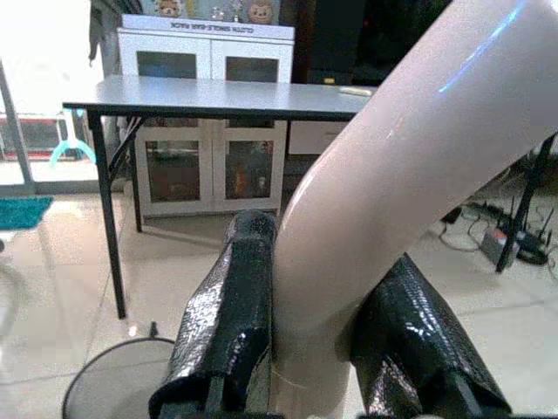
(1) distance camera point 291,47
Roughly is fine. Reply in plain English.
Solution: Maybe 4 feet.
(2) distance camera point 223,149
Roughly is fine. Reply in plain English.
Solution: Maybe 5 feet.
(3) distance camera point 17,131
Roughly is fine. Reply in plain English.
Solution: Maybe 5 feet.
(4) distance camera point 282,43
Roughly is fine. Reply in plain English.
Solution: Maybe 4 feet.
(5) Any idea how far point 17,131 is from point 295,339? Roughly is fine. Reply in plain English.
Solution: Roughly 6 feet in a straight line.
